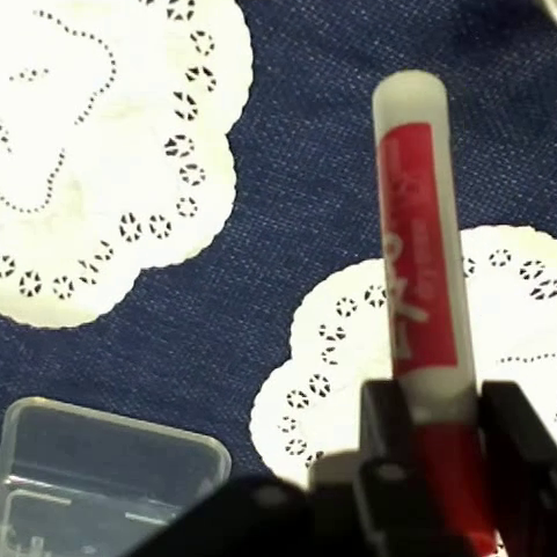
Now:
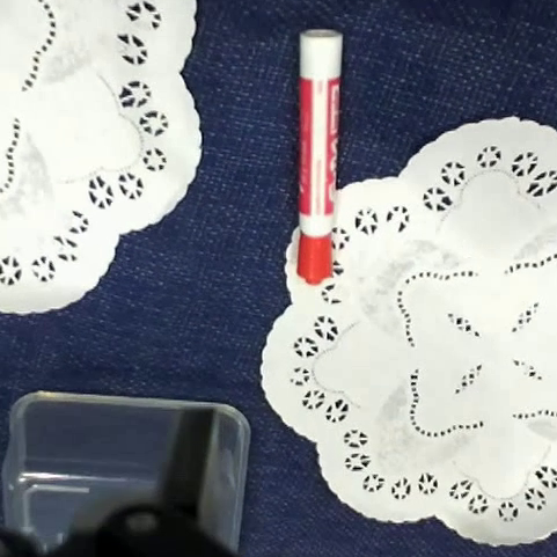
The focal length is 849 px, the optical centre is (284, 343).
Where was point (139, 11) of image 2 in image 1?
[197, 73]
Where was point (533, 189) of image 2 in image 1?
[535, 293]
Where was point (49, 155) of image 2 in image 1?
[87, 186]
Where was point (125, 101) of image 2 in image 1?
[169, 150]
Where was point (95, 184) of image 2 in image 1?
[126, 219]
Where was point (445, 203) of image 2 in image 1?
hidden
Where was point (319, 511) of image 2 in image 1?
hidden
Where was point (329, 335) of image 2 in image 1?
[321, 391]
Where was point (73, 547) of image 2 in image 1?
on the gripper
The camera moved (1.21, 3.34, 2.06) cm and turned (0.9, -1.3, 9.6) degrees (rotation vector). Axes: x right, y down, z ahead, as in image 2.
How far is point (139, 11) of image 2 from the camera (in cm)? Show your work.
Same point in image 1: (197, 73)
Lens distortion: small
With the camera's turn undone = (197, 73) rotated by (-0.9, 1.3, -9.6) degrees = (174, 105)
Disparity in y = 105 - 11 = 94 px
Pixels from centre = 105 - 343 = -238 px
Depth = (focal length × move down - pixels from centre × move ahead) / disparity = (849 × 3.34 - (-238) × 2.06) / 94 = (2835.66 - (-490.28)) / 94 = 3325.94 / 94 = 35.4 cm
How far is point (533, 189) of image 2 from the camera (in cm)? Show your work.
Same point in image 1: (535, 293)
Lens distortion: small
With the camera's turn undone = (535, 293) rotated by (-0.9, 1.3, -9.6) degrees = (545, 263)
Disparity in y = 263 - 189 = 74 px
Pixels from centre = 263 - 343 = -80 px
Depth = (focal length × move down - pixels from centre × move ahead) / disparity = (849 × 3.34 - (-80) × 2.06) / 74 = (2835.66 - (-164.8)) / 74 = 3000.46 / 74 = 40.5 cm
